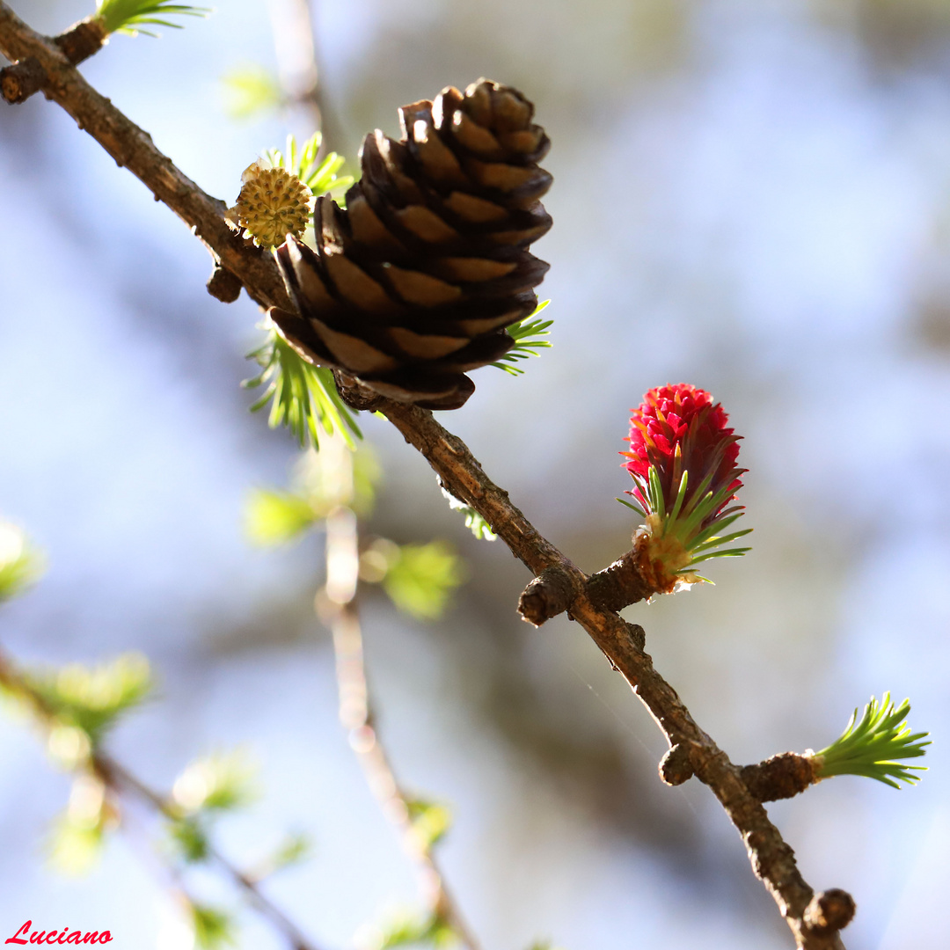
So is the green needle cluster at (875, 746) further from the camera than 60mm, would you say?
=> Yes
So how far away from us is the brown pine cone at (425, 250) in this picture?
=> Roughly 98mm
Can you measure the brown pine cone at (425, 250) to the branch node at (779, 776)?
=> Roughly 60mm
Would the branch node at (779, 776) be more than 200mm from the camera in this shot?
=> No
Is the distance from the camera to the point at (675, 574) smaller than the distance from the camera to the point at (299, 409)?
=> Yes
